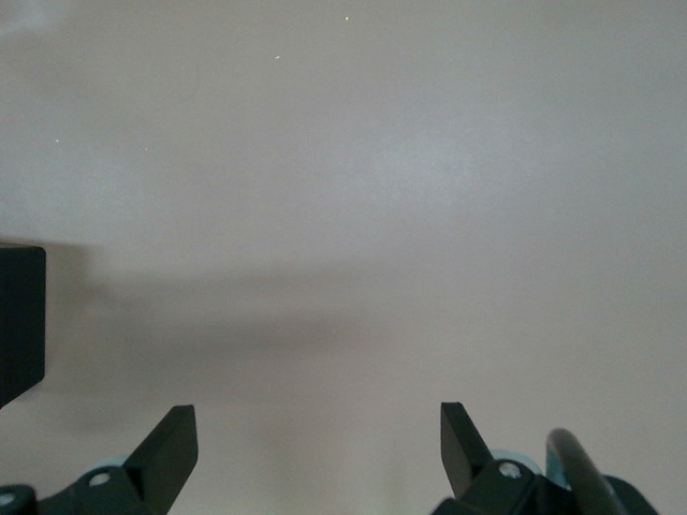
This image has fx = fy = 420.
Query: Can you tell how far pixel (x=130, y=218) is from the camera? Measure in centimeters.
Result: 64cm.
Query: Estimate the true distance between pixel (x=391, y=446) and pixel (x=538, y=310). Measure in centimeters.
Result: 31cm.
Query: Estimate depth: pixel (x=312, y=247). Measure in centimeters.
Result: 63cm.
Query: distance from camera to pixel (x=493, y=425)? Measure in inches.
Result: 25in.
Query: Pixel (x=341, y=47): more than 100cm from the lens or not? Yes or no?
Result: No.
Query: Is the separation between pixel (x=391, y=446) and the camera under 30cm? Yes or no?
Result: No.
